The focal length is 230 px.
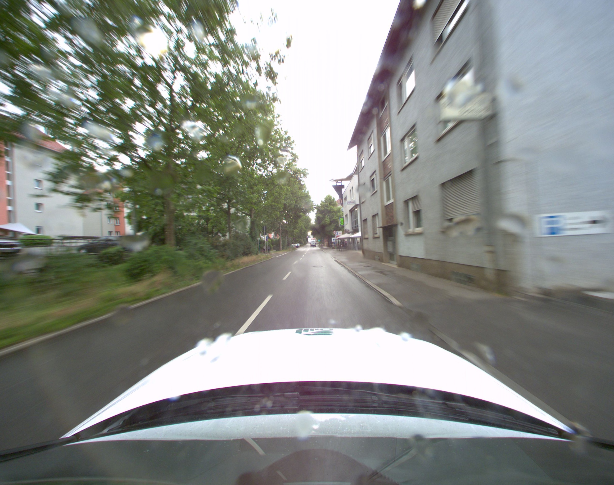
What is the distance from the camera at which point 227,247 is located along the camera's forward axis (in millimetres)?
15352

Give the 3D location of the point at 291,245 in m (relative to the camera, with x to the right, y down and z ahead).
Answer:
(-4.98, 1.14, 56.17)

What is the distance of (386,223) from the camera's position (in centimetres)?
1421

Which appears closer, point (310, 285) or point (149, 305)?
point (149, 305)

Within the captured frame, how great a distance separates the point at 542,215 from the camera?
17.4ft

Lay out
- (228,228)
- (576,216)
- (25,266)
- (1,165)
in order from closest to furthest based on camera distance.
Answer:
(576,216)
(1,165)
(25,266)
(228,228)

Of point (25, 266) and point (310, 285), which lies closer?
point (310, 285)

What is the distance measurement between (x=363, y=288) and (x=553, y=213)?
16.2 feet

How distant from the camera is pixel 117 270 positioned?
7587 mm

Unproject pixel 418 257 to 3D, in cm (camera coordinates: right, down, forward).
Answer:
(461, 68, 991)

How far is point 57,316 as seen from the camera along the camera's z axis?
173 inches

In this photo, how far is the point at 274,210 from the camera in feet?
109

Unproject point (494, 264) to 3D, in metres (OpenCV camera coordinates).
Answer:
(4.53, 0.57, 5.68)

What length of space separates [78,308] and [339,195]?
142 feet

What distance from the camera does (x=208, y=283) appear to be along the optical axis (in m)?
9.55

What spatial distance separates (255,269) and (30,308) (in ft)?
32.0

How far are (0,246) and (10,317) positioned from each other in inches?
406

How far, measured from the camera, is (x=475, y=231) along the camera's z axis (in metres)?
6.28

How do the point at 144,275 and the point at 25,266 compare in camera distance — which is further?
the point at 25,266

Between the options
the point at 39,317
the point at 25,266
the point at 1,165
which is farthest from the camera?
the point at 25,266

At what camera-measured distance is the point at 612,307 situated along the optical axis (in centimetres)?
411

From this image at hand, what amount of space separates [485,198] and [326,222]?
54208mm

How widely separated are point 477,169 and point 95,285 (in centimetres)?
1071
